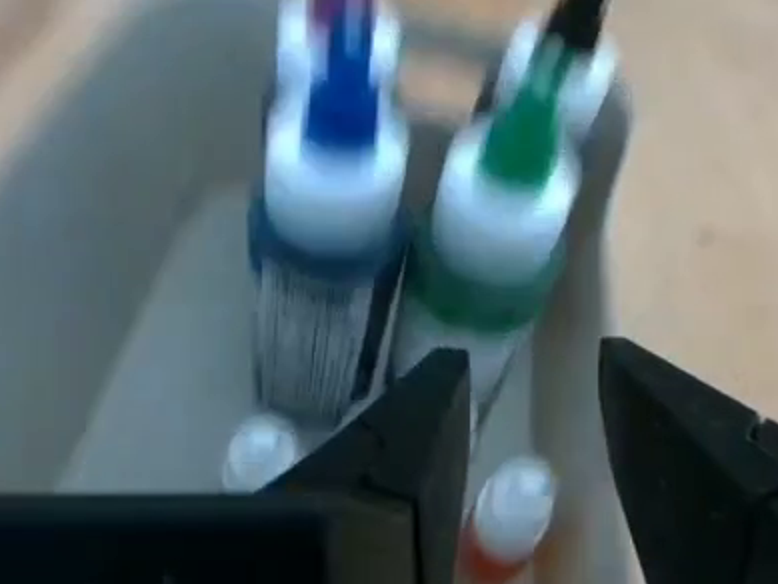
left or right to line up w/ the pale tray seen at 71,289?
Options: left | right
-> left
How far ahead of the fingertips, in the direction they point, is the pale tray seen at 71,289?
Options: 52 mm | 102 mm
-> 52 mm
